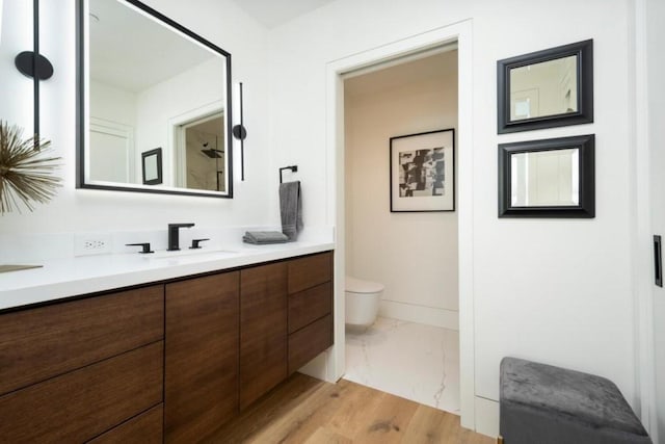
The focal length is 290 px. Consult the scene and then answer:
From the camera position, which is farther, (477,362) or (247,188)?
(247,188)

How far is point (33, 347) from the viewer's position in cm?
71

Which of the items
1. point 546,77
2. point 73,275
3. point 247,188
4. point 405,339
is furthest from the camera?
point 405,339

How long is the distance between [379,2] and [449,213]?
185 cm

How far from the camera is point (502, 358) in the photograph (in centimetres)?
147

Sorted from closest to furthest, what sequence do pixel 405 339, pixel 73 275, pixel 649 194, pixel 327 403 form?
pixel 73 275, pixel 649 194, pixel 327 403, pixel 405 339

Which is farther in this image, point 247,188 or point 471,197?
point 247,188

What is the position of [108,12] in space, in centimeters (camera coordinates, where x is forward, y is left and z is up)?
(137, 106, 98)

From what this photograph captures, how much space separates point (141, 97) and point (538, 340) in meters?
2.35

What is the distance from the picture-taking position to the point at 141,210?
1.49 m

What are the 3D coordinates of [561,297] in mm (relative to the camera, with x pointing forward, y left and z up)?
(1358, -1074, -355)

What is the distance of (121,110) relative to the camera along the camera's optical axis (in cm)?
145

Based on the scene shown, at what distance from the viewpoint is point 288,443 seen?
4.62ft

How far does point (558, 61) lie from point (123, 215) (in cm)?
220

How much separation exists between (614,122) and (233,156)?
2.02m

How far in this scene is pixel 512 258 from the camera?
4.78ft

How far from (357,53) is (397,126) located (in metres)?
1.35

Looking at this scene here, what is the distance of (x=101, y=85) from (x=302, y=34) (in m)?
1.36

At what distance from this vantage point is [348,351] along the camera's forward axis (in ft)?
7.80

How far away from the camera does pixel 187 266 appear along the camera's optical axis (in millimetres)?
1057

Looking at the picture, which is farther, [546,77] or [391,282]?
[391,282]

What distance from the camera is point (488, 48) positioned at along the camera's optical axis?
150 centimetres

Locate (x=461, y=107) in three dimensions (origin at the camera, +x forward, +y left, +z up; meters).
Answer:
(1.57, -0.70, 0.62)
